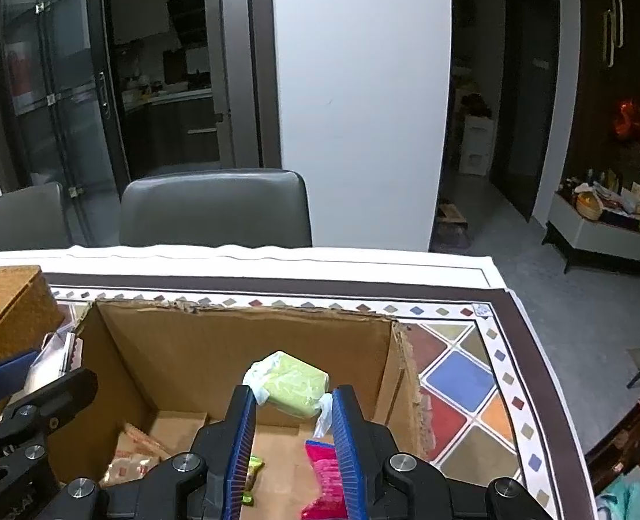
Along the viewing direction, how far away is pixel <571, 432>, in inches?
11 in
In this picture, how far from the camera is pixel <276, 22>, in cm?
101 cm
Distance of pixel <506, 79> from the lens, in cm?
263 cm
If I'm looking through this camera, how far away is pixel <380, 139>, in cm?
123 cm
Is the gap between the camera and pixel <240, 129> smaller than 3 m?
Yes
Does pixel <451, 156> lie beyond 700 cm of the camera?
No
